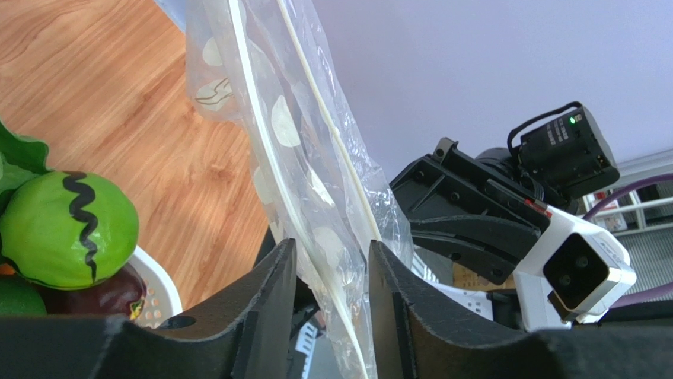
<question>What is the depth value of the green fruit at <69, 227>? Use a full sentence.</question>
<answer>The camera sees the green fruit at <69, 227> at a depth of 245 millimetres.</answer>
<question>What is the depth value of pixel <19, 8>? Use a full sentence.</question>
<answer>The camera sees pixel <19, 8> at a depth of 411 millimetres.</answer>
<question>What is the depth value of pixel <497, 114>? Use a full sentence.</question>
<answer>The camera sees pixel <497, 114> at a depth of 676 millimetres.</answer>
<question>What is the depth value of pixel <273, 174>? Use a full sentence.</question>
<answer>The camera sees pixel <273, 174> at a depth of 155 millimetres.</answer>
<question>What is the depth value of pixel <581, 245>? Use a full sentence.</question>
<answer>The camera sees pixel <581, 245> at a depth of 254 millimetres.</answer>
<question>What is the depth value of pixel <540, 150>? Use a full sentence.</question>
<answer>The camera sees pixel <540, 150> at a depth of 299 millimetres.</answer>
